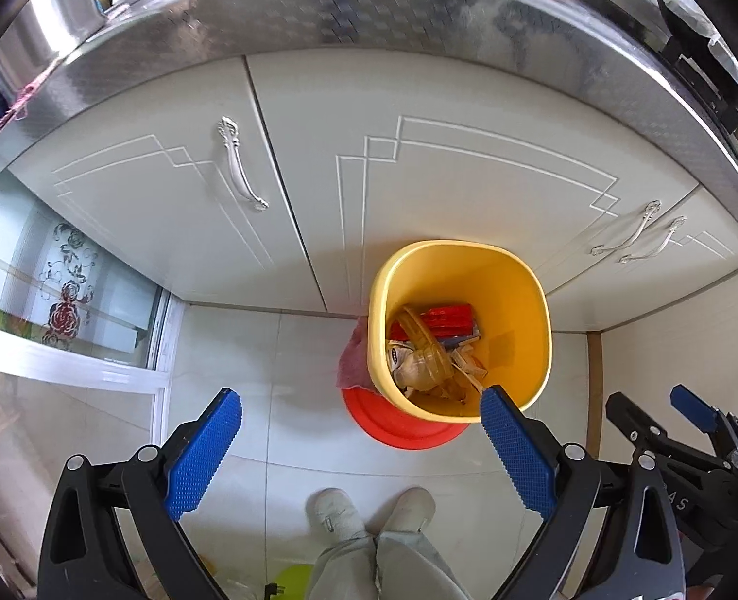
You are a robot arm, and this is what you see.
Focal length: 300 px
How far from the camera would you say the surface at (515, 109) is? It's 158mm away.
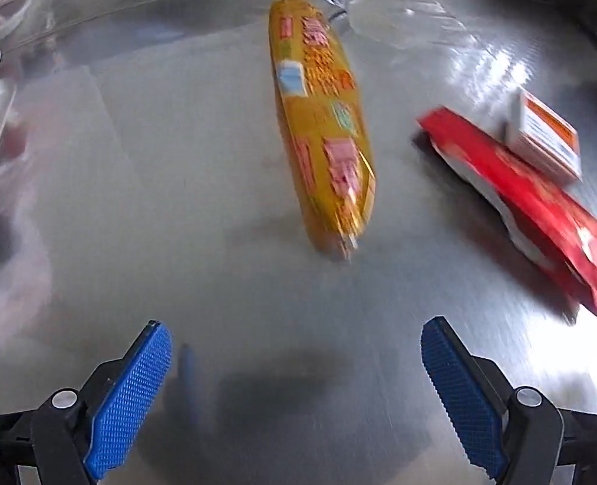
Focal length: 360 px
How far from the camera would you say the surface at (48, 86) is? It's 191mm away.
